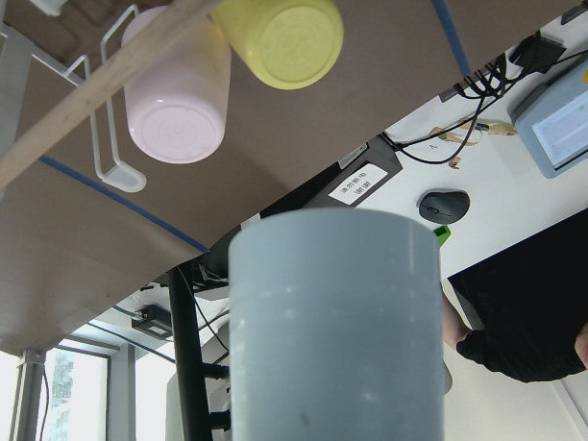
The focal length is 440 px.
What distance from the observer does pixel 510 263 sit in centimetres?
117.7

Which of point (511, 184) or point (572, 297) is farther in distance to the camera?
point (572, 297)

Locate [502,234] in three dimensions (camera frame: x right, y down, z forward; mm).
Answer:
(482, 33, 1023)

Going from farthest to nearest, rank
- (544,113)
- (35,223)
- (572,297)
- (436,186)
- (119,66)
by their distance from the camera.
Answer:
(572,297), (436,186), (544,113), (35,223), (119,66)

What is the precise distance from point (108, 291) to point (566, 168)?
0.81m

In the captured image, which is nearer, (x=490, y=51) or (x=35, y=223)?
(x=490, y=51)

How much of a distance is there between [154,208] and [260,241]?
1.514 ft

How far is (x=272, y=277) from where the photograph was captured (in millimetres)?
108

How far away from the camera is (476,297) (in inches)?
49.73

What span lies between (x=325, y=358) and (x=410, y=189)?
73.9cm

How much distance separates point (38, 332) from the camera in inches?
27.47

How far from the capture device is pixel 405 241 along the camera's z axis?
0.11m

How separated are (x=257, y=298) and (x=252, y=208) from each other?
478 millimetres

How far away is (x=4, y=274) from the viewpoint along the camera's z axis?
1.883ft

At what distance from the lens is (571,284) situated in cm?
109.3

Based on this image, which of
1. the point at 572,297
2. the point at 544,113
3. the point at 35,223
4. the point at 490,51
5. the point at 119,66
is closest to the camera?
the point at 119,66

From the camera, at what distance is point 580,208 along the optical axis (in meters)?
1.00

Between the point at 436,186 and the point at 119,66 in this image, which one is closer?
the point at 119,66

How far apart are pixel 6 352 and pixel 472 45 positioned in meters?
0.80

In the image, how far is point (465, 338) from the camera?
1346 millimetres

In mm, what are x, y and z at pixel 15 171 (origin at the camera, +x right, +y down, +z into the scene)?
(-153, -27, 245)

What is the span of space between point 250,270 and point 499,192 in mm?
873

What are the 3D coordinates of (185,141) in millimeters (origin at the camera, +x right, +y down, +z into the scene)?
(-67, -49, 275)
